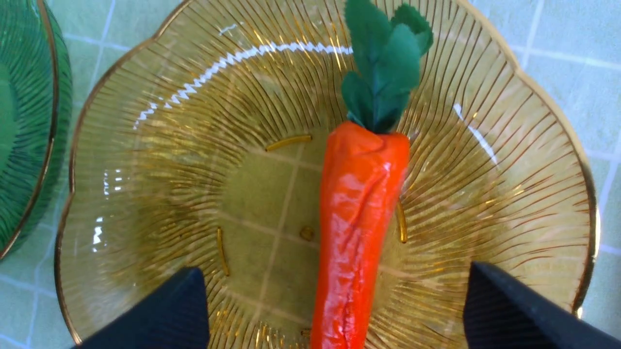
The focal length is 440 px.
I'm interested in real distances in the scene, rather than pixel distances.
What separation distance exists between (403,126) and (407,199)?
1.40 inches

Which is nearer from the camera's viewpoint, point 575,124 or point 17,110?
point 575,124

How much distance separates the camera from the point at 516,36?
206 millimetres

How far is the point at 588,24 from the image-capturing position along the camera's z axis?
199 mm

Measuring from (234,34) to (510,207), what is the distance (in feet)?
0.488

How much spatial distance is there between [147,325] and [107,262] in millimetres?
169

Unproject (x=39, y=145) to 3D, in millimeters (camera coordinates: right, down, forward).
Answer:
(-171, -23, 270)

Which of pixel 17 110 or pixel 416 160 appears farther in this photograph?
pixel 17 110

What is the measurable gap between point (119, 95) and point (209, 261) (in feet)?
0.321

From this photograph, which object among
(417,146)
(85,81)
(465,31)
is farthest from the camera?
(85,81)

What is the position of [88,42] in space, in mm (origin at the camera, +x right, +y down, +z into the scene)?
(-141, -85, 270)

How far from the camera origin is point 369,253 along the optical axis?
18.9 centimetres

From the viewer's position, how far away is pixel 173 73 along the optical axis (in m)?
0.219

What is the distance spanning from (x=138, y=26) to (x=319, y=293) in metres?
0.188

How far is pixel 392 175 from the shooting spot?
0.182 meters

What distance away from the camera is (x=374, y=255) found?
0.625 ft

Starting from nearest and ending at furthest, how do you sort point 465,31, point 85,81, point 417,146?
point 465,31 < point 417,146 < point 85,81

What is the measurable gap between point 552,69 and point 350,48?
92mm

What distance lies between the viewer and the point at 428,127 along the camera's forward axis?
0.207 meters

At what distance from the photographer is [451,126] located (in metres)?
0.200

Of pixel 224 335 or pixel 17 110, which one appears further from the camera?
pixel 17 110

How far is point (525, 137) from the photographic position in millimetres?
180

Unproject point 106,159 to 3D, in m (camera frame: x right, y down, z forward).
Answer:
(-0.111, -0.012, 0.230)
